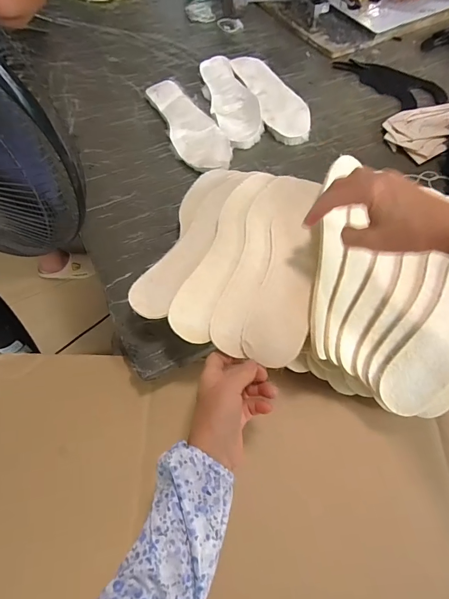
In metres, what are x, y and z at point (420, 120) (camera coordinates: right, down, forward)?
(0.364, -0.332, 0.683)

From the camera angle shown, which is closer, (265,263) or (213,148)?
(265,263)

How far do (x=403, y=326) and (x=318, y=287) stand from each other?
115mm

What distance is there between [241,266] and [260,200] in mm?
113

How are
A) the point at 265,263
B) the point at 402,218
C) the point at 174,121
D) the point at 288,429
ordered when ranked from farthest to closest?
the point at 174,121 → the point at 288,429 → the point at 265,263 → the point at 402,218

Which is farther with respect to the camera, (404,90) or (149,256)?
(404,90)

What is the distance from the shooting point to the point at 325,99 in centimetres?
74.9

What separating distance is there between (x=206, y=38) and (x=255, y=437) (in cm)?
88.8

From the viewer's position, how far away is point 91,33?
2.748 ft

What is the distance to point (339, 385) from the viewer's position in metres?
0.455

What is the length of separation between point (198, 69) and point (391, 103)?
397 millimetres

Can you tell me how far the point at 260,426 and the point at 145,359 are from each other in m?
0.181

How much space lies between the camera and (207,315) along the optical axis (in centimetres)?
40.2

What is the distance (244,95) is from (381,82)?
0.982 feet

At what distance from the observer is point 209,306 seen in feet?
1.324

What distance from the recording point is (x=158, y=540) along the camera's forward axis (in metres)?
0.266

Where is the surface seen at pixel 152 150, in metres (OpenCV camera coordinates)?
(-0.128, -0.267, 0.658)

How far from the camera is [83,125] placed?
2.264ft

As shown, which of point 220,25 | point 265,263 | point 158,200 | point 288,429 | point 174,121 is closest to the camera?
point 265,263

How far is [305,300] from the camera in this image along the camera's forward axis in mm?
405

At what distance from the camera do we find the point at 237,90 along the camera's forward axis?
2.393 feet

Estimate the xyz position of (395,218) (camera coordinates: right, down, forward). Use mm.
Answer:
(146, -69, 314)

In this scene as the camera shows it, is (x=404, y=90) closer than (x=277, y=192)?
No
